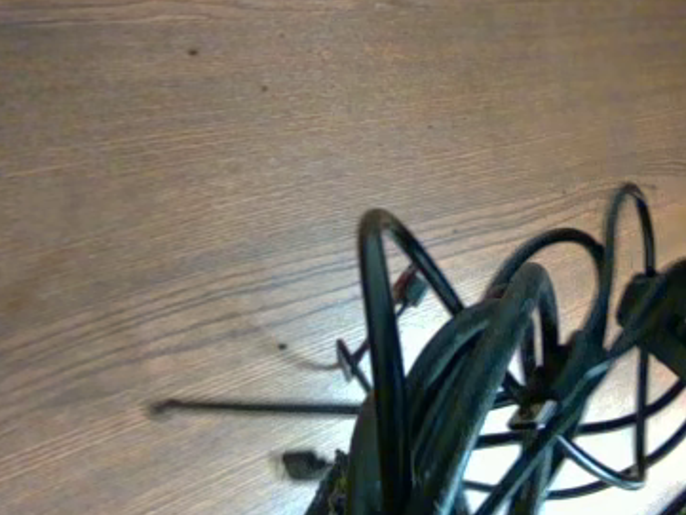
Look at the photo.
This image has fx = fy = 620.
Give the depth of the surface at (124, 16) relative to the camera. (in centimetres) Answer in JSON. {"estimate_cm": 30.6}
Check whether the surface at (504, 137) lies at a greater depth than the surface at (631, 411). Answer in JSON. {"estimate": false}
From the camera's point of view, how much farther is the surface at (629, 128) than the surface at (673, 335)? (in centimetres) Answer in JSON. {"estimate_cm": 35.7}
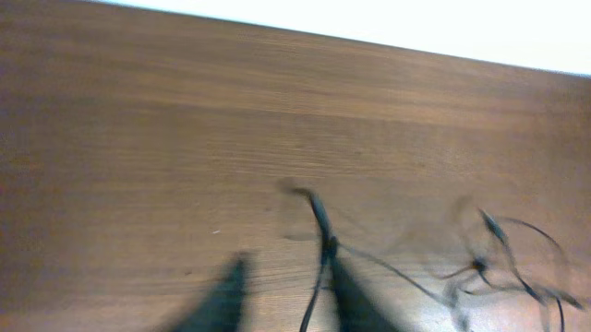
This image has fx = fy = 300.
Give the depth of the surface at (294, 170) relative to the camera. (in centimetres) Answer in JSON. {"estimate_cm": 47.6}
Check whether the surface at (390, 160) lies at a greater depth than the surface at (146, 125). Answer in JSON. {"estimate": true}
